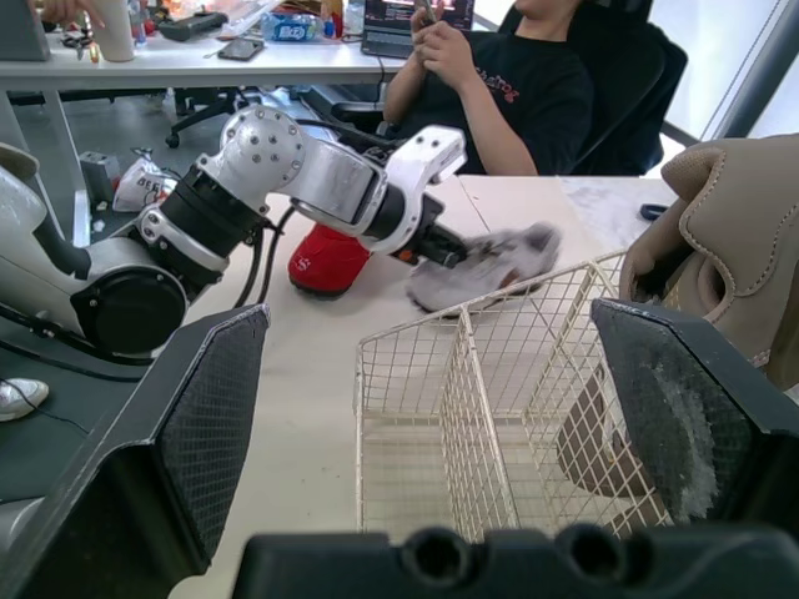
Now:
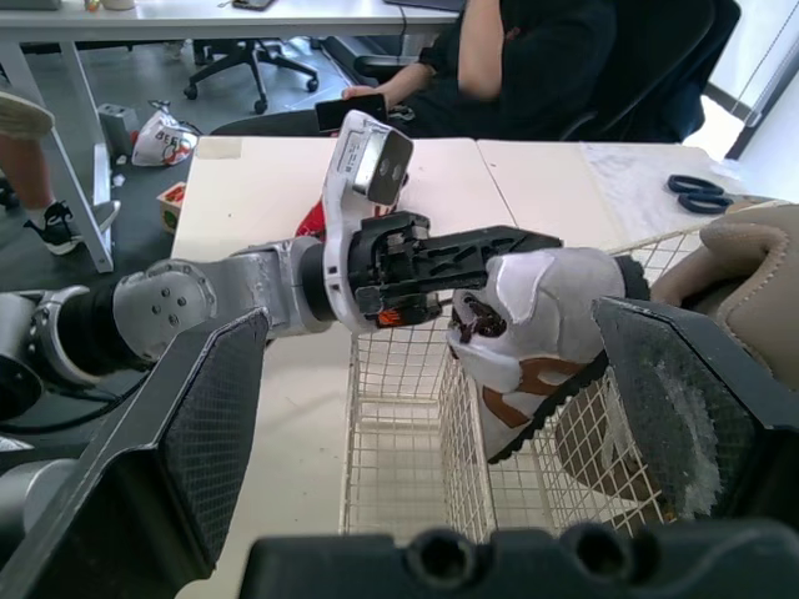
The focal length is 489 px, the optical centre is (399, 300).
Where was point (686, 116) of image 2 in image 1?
[646, 151]
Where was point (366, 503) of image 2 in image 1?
[374, 519]
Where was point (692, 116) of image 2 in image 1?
[652, 151]
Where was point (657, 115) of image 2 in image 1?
[624, 152]
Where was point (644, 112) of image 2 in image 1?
[608, 149]
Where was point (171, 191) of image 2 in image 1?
hidden
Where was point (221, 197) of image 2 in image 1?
hidden
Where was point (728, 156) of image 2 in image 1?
hidden
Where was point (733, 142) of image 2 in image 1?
hidden
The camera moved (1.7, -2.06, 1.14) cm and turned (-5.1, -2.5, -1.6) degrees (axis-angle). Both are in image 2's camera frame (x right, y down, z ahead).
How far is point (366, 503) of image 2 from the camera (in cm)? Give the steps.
In image 1: (374, 519)
Lens distortion: small
Corrected for the turn = (374, 519) rotated by (5.1, 2.5, 1.6) degrees = (391, 468)
Disparity in y = 468 - 503 = -35 px
Pixels from centre = 468 - 300 = 168 px
Depth = (focal length · move down - pixels from centre · move ahead) / disparity = (489 · (-2.06) - 168 · 1.14) / (-35) = (-1007.34 - 191.52) / (-35) = -1198.86 / (-35) = 34.3 cm
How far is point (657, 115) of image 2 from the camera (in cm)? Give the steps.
In image 1: (624, 152)
Lens distortion: small
Corrected for the turn = (624, 152) rotated by (5.1, 2.5, 1.6) degrees = (663, 106)
Disparity in y = 106 - 115 = -9 px, too small to triangulate
Estimated depth ≈ 98.5 cm
